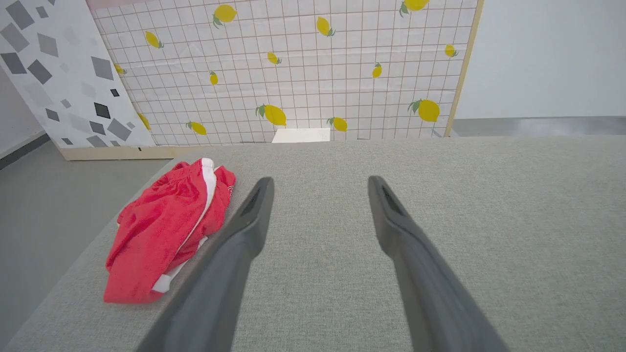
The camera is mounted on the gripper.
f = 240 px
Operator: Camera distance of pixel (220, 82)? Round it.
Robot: 89 centimetres
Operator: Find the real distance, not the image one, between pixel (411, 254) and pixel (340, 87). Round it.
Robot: 86 centimetres
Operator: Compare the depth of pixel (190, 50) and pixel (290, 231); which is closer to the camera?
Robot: pixel (290, 231)
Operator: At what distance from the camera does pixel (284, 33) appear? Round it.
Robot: 77 centimetres
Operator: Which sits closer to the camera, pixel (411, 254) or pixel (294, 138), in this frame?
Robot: pixel (411, 254)
